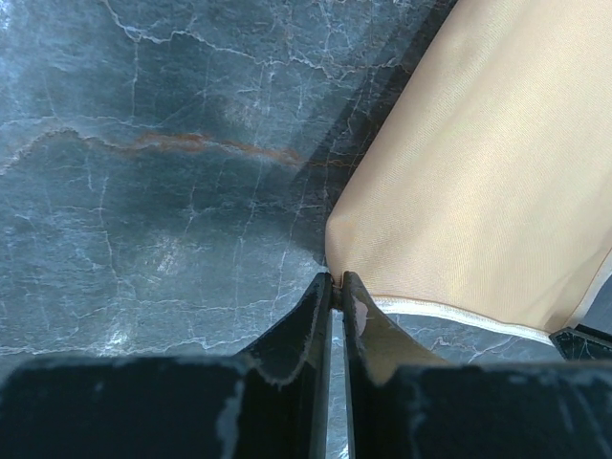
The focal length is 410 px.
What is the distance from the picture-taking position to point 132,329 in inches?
6.29

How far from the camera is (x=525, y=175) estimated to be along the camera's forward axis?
0.655 feet

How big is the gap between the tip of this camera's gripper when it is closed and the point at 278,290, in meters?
0.04

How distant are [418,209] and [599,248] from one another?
0.572ft

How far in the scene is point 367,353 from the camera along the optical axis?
7.8 cm

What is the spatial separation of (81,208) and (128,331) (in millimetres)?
52

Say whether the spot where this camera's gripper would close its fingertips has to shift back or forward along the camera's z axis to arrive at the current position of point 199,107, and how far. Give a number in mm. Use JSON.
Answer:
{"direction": "back", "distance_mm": 19}

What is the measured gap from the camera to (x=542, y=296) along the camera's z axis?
0.858 ft

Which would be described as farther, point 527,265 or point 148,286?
point 527,265

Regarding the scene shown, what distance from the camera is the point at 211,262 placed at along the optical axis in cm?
15.8

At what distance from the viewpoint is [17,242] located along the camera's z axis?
0.427 ft

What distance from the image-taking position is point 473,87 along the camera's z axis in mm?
159

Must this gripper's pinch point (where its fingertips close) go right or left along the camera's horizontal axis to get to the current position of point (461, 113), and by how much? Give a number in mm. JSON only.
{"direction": "right", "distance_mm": 52}

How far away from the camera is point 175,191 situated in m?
0.14

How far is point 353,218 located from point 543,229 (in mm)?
136

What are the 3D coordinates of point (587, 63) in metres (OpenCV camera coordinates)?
(0.131, -0.077, 0.180)

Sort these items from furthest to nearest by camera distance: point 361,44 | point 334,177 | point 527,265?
point 527,265 > point 334,177 > point 361,44

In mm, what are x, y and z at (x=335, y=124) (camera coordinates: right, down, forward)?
(11, -38, 149)

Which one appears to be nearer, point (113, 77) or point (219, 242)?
point (113, 77)

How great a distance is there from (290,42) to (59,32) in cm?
6.1

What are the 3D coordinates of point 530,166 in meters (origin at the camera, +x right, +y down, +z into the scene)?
(0.113, -0.031, 0.198)

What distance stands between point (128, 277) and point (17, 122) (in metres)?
0.06

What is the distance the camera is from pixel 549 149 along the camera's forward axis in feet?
0.65

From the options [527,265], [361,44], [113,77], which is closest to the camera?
[113,77]

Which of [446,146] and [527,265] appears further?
[527,265]

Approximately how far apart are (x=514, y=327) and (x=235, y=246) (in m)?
0.21

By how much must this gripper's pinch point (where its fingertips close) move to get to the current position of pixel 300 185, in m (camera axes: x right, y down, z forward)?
(-0.013, -0.035, 0.007)
